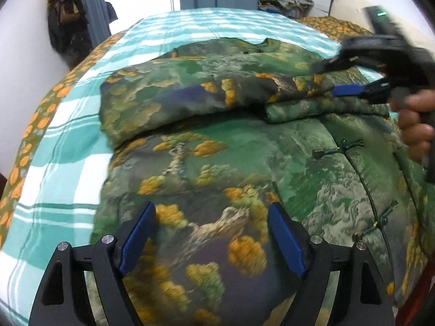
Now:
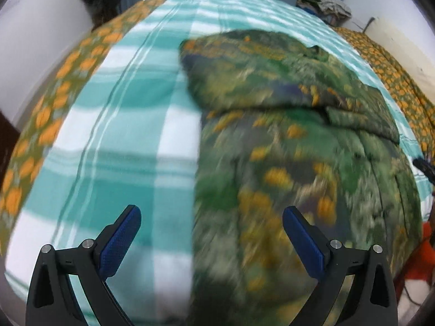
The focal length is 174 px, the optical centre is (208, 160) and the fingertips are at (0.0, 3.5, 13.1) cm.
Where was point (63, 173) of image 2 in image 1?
[24, 221]
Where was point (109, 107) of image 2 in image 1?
[53, 160]
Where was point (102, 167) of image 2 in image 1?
[45, 215]
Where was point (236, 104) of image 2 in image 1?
[124, 131]
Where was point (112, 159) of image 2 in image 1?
[50, 208]
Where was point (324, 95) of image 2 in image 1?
[247, 85]
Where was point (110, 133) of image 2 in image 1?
[51, 185]
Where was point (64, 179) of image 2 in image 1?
[25, 225]
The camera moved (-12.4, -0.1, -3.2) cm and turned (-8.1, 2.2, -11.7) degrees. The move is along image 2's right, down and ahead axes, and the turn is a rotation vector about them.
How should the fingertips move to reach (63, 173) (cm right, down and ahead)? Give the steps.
Same point in image 1: (24, 221)
Lens distortion: too large to triangulate
Depth: about 16.8 cm
Right of the camera: about -18.9 cm
Down from the camera: about 1.8 cm
From the fingertips = (right, down, depth) - fingertips = (-18.9, 1.8, 16.8) - (0.0, 3.5, 13.1) = (-18.9, -1.7, 3.7) cm
Between the fingers? no
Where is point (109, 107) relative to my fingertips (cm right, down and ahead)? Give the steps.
Same point in image 1: (53, 160)
Lens distortion: too large to triangulate
Depth: about 23.3 cm
Right of the camera: about -15.7 cm
Down from the camera: about -8.4 cm
From the fingertips = (right, down, depth) - fingertips = (-15.7, -8.4, 23.3) - (0.0, 3.5, 13.1) = (-15.7, -11.9, 10.2) cm
Between the fingers? no
